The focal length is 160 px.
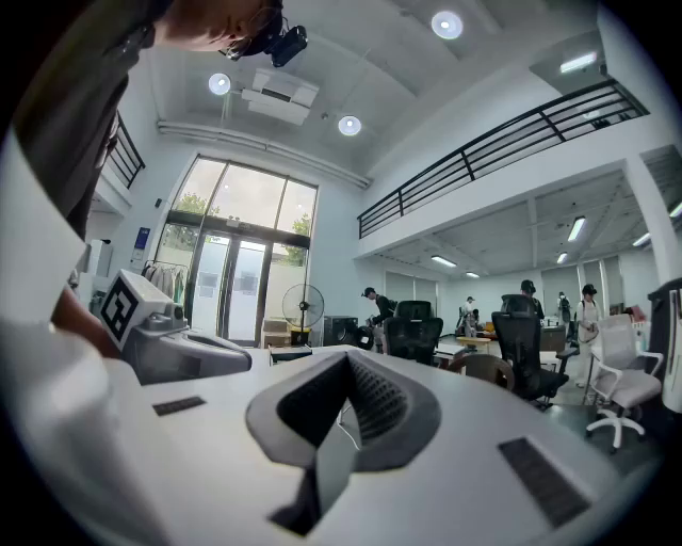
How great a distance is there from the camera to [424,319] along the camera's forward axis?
4.071 ft

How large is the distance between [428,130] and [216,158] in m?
5.370

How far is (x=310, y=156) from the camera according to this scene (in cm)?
378.1

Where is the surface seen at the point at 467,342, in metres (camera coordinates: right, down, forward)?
(3.532, 2.136, 3.864)

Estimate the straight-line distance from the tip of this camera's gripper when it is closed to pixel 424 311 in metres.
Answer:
1.378

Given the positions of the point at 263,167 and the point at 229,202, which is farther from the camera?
the point at 263,167

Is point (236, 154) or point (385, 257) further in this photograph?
point (385, 257)

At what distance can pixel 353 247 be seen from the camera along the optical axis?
15.094 feet

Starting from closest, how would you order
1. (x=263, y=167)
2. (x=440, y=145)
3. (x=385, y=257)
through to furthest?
(x=440, y=145)
(x=263, y=167)
(x=385, y=257)

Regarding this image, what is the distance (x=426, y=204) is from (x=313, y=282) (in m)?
2.950

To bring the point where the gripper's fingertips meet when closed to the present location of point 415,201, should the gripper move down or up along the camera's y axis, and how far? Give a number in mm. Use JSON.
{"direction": "up", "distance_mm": 1503}

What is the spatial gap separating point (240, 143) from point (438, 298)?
8969mm

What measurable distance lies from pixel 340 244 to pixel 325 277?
1032mm

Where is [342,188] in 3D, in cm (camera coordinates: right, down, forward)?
(-14.8, -259.2, 475.1)

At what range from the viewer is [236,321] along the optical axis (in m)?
3.007

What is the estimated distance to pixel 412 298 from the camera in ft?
19.553

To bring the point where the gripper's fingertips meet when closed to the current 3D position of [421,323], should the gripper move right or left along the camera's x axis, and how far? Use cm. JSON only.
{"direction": "right", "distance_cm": 63.6}

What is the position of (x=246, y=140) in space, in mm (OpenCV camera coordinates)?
(-2531, -3277, 2998)

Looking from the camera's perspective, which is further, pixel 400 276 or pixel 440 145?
pixel 400 276

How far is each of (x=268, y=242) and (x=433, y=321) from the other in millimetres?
3720

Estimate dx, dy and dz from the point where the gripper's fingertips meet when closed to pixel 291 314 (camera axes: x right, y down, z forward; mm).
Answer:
(-1119, 829, 2982)

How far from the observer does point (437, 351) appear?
204.4cm

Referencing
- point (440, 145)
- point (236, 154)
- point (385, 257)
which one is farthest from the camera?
point (385, 257)

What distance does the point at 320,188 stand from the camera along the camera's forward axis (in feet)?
14.210

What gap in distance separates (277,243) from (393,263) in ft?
12.251

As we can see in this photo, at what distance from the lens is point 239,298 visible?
3.122 metres

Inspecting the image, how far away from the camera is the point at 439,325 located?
1248 mm
